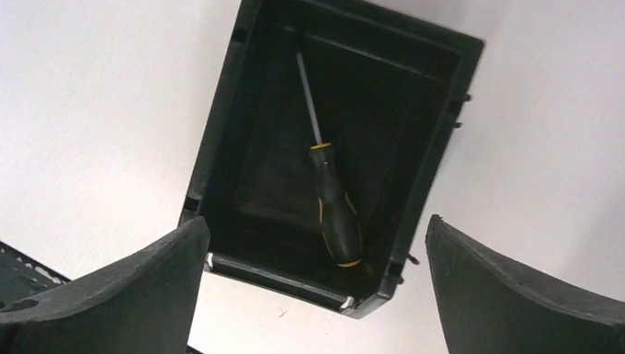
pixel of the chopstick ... Chopstick not visible.
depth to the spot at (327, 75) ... 26.1 cm.
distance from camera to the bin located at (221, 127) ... 20.4 cm.
